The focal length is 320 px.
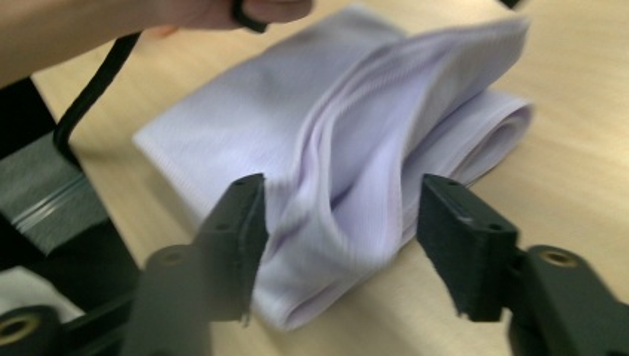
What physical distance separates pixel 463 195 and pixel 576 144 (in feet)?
0.523

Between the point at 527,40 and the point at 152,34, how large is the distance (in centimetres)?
40.6

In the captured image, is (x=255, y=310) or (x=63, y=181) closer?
(x=255, y=310)

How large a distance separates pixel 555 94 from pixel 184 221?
26.3cm

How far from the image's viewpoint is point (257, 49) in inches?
12.85

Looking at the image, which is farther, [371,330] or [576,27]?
[576,27]

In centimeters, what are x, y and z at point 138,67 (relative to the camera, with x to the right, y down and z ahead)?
(-19.3, -12.1, 35.3)

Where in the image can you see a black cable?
(89, 95)

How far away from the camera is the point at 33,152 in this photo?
1496mm

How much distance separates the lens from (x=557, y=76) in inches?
8.97

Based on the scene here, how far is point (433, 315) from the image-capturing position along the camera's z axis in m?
0.149

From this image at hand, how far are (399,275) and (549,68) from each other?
0.196 m

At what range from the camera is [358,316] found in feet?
0.506

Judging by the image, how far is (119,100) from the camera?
1.043ft

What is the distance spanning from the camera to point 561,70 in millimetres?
231

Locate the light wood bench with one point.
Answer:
(577, 149)

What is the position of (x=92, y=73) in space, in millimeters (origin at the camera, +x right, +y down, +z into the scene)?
(-253, -119, 366)

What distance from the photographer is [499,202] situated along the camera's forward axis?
0.581 ft

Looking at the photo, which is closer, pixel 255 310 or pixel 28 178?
pixel 255 310
